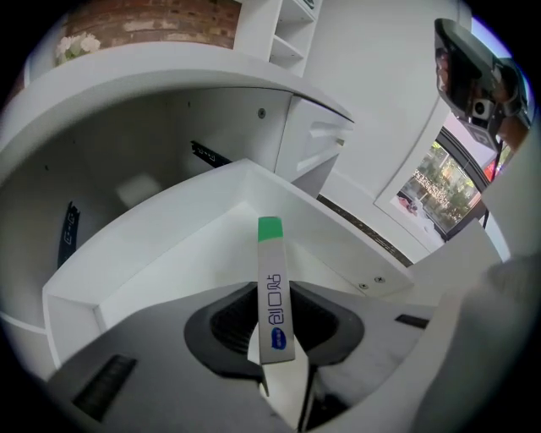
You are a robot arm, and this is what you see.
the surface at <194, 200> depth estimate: 13.0 centimetres
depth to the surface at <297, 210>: 15.3 centimetres
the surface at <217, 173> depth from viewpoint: 13.7 centimetres
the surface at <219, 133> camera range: 20.2 centimetres
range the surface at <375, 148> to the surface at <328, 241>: 86.2 centimetres
